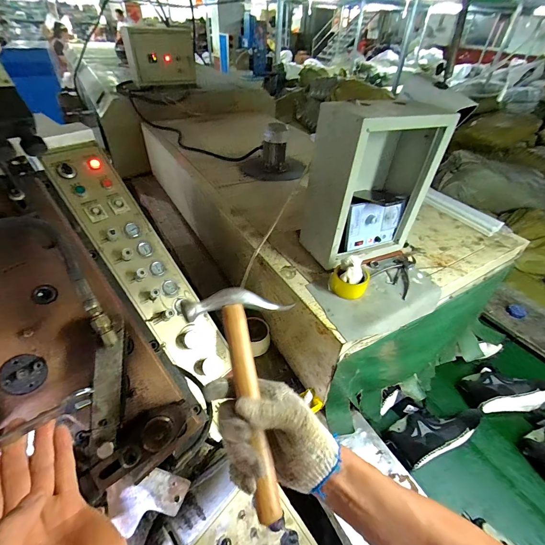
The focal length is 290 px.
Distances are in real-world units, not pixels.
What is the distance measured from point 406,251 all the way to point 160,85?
1949 mm

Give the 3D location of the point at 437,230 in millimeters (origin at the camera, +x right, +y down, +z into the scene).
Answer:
(610, -157, 1074)

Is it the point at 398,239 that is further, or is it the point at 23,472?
the point at 398,239

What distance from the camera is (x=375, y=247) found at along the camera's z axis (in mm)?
903

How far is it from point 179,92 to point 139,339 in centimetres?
197.6

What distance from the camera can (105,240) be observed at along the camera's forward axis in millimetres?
852

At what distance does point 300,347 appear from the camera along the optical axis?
844 mm

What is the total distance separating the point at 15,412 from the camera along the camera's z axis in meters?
0.32

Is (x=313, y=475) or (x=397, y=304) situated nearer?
(x=313, y=475)

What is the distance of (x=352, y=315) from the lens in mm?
718

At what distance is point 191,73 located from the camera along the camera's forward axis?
1941 millimetres

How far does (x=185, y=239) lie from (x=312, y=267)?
90.3cm

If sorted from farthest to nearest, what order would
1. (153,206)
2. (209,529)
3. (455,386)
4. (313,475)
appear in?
(153,206), (455,386), (209,529), (313,475)

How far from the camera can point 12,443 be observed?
0.869ft

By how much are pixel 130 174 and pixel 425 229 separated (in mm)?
1937

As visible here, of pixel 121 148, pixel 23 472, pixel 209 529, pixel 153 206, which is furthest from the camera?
pixel 121 148

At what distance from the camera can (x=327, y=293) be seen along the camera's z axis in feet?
2.52

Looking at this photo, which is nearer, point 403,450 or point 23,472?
point 23,472

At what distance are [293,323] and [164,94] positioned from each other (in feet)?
5.92

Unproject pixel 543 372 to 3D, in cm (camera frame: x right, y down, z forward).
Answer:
(95.4, 35.3, 101.9)

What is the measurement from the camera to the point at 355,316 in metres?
0.72

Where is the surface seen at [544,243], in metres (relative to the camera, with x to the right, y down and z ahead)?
(1.743, -0.189, 1.855)

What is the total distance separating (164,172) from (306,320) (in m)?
1.49
